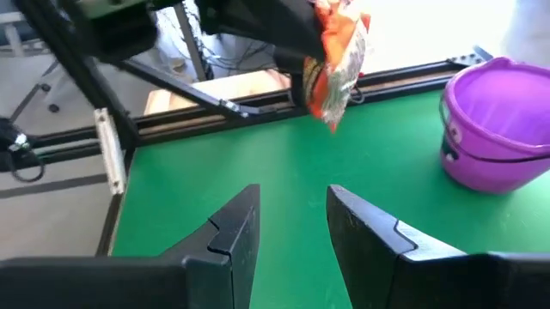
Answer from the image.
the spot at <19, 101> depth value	93 inches
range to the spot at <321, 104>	5 inches
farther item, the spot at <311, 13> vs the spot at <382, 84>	the spot at <382, 84>
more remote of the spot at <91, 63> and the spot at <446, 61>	the spot at <446, 61>
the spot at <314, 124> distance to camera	21 inches
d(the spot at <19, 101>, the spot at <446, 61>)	122 inches
